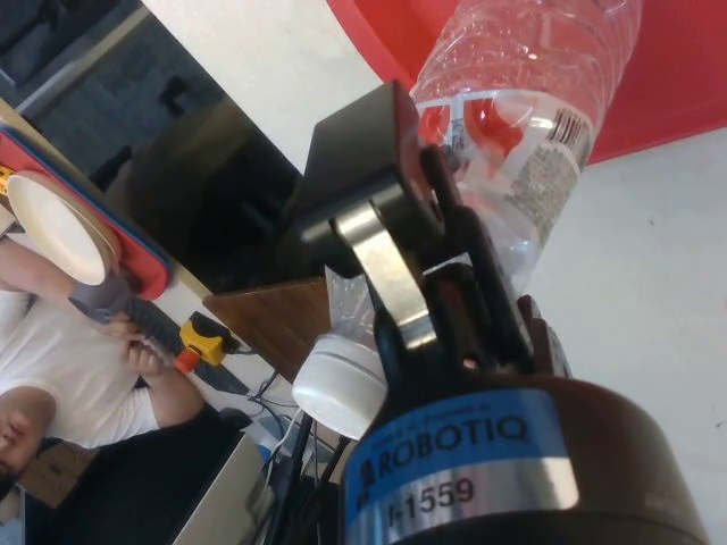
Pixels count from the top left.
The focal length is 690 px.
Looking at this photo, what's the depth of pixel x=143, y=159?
approximately 1.508 m
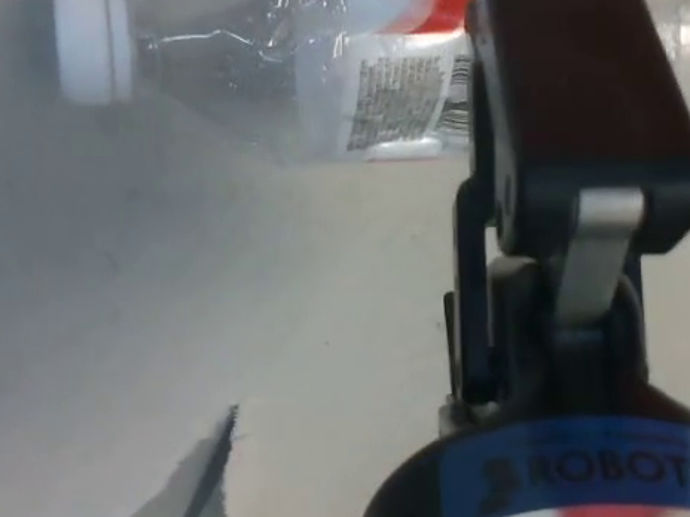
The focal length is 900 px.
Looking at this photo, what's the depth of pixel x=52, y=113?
approximately 0.298 m
